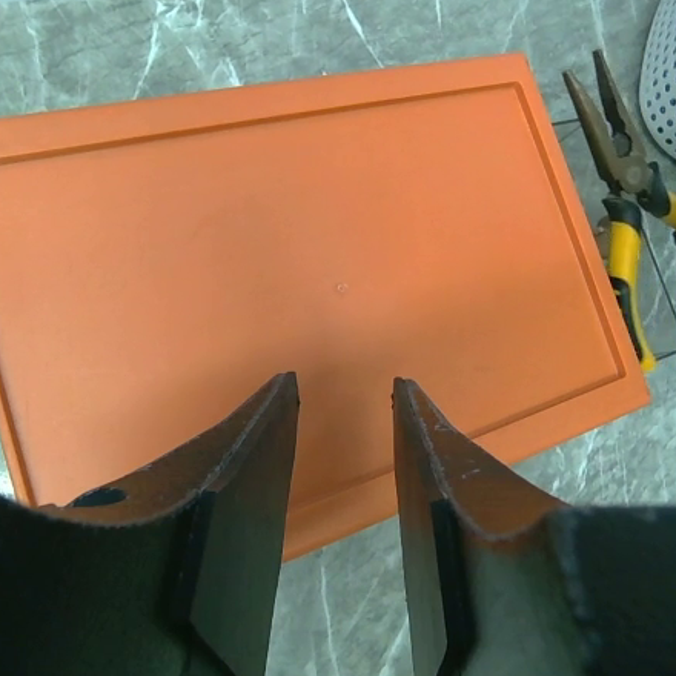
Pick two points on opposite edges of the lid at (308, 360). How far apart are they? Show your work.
Physical span: about 16.0 cm
Edge pixels: (238, 89), (353, 530)
Span in the image = sqrt((353 - 238)^2 + (530 - 89)^2) = 456 px
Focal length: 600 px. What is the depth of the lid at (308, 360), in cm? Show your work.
Distance from the camera = focal length * physical span / span in the image = 600 * 16.0 / 456 = 21.1 cm
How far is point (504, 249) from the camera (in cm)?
24.4
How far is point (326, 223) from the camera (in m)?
0.22
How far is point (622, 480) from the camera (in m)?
0.41
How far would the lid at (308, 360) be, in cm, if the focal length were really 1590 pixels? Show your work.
Distance from the camera = focal length * physical span / span in the image = 1590 * 16.0 / 456 = 55.8 cm
